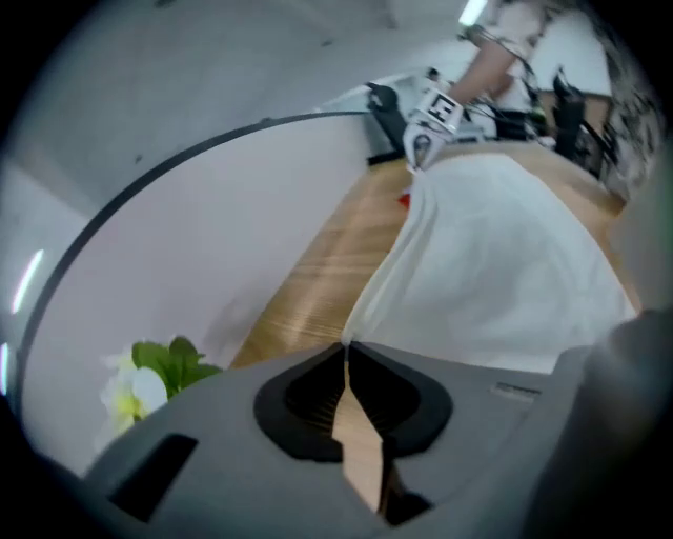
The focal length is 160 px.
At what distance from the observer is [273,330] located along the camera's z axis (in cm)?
19.9

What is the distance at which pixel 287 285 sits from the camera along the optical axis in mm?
258

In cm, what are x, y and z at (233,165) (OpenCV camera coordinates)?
(-15.8, -14.6, 18.2)

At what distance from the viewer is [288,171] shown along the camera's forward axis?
10.76 inches

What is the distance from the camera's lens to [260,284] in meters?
0.232

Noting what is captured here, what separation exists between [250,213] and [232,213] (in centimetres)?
2.9

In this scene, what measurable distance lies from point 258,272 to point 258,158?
0.188m

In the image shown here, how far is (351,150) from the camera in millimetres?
507

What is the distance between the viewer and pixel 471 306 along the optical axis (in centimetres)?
12.4

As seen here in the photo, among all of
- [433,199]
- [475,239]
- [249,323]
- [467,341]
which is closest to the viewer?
[467,341]

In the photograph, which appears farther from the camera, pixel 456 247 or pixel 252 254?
pixel 252 254

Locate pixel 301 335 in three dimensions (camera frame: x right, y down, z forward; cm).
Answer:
(-5.0, 8.4, 18.0)

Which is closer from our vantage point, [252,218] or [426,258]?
[426,258]

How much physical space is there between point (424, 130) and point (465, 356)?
1.477 feet

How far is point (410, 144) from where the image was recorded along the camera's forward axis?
321mm

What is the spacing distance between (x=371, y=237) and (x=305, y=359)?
224mm

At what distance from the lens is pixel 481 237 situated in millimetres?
153

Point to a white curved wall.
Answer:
(190, 211)
